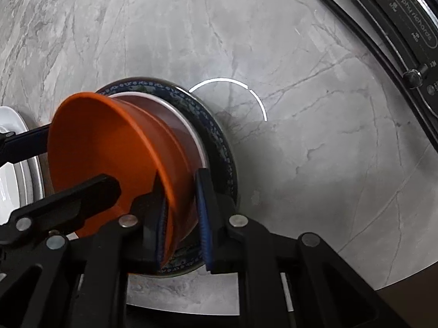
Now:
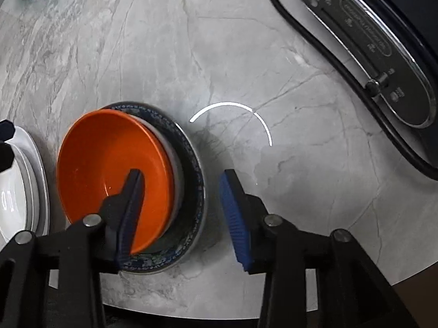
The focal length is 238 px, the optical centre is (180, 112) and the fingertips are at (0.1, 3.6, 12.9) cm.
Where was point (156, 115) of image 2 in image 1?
[176, 94]
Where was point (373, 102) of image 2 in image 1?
[410, 93]
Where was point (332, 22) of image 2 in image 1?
[372, 3]
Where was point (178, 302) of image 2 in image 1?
[190, 299]
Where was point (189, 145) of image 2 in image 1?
[219, 132]
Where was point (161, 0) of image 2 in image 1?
out of view
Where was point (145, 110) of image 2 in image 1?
[163, 87]
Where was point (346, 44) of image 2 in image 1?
[385, 29]
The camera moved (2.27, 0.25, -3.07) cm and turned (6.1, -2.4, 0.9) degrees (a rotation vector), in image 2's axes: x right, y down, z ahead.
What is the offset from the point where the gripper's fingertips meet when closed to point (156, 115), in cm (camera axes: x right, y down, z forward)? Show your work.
Match in image 1: (176, 94)
Lens distortion: small
With the camera's turn undone = (176, 94) rotated by (-6.1, 2.4, -0.9) degrees = (186, 119)
Parallax in x = 186 − 156 = 30 px
Pixels from centre = 186 − 180 = 6 px
Depth = (focal length × move right − pixels from centre × move ahead) / parallax = (238 × 2.27 − 6 × (-3.07)) / 30 = (540.26 − (-18.42)) / 30 = 558.68 / 30 = 18.6 cm
Right of the camera = (x − centre x) × depth / focal length = (156 − 180) × 18.6 / 238 = -1.9 cm
Down from the camera = (y − centre y) × depth / focal length = (115 − 112) × 18.6 / 238 = 0.2 cm
Offset = (right, down, depth) − fingertips = (-1.9, 0.2, 18.6) − (0.1, 3.6, 12.9) = (-2.0, -3.4, 5.7) cm
Would closing now pinch that exact spot? no
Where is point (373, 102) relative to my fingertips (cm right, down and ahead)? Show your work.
Match in image 1: (410, 93)
Lens distortion: too large to triangulate
Estimated depth ≈ 12.7 cm
Right of the camera ≈ 13.7 cm
Down from the camera ≈ -0.7 cm
Offset = (right, down, depth) − fingertips = (13.7, -0.7, 12.7) − (0.1, 3.6, 12.9) = (13.6, -4.3, -0.2) cm
Would closing now pinch that exact spot? no
